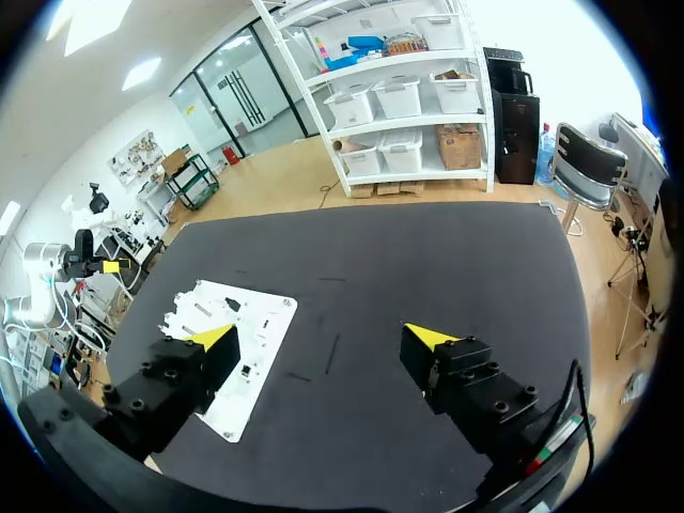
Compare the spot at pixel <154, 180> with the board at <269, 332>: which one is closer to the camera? The spot at pixel <154, 180> and the board at <269, 332> differ in depth, and the closer of them is the board at <269, 332>.
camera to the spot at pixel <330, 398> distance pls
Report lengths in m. The spot at pixel <330, 398> appears at a camera distance of 0.241m.
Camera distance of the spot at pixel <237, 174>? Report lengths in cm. From where the picture was taken, the spot at pixel <237, 174> is about 310.5cm away.
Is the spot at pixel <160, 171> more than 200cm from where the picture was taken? Yes.
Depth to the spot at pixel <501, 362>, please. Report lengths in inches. From where the picture was taken, the spot at pixel <501, 362> is about 7.3in away.
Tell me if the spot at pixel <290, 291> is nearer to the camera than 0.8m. Yes.
